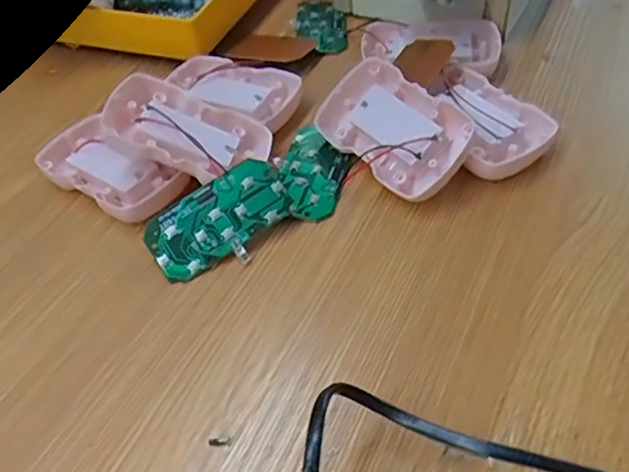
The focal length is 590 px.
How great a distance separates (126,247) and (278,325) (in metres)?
0.101

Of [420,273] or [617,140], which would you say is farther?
[617,140]

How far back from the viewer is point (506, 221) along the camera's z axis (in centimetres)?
30.4

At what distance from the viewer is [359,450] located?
230 millimetres

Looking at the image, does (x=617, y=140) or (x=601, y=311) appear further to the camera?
(x=617, y=140)

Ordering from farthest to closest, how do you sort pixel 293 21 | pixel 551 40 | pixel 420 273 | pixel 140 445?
pixel 293 21, pixel 551 40, pixel 420 273, pixel 140 445

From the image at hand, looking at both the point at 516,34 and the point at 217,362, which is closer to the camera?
the point at 217,362

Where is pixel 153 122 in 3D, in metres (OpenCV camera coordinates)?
(-0.086, -0.061, 0.317)

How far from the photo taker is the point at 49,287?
304 millimetres

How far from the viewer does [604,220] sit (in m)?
0.293

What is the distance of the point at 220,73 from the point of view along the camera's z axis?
1.278 ft

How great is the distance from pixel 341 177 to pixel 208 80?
121mm

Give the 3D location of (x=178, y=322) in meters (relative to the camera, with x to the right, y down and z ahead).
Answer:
(-0.064, 0.040, 0.277)

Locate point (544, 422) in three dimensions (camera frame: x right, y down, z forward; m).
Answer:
(0.090, 0.073, 0.231)

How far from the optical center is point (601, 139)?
334mm

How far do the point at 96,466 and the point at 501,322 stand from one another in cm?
18.1

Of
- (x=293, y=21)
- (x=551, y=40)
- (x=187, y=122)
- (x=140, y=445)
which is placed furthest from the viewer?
(x=293, y=21)

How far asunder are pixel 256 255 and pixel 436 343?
100 millimetres

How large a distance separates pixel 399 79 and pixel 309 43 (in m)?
0.114

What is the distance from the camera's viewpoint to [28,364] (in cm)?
27.2

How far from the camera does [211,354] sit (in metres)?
0.264

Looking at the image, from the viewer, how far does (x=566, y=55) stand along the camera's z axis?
38.6cm

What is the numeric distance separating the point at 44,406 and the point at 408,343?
0.529ft
